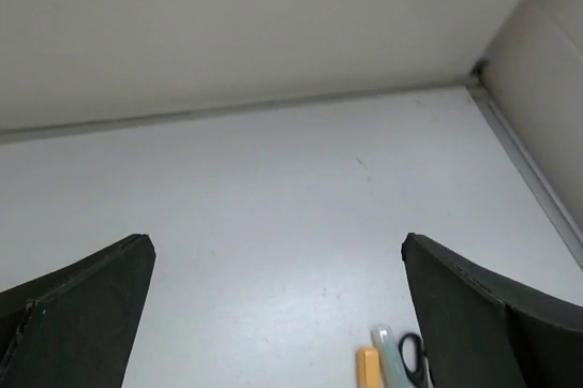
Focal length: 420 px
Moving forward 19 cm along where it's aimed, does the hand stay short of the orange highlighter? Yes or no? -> No.
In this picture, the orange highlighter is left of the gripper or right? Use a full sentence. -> To center on the orange highlighter, the arm must translate right.
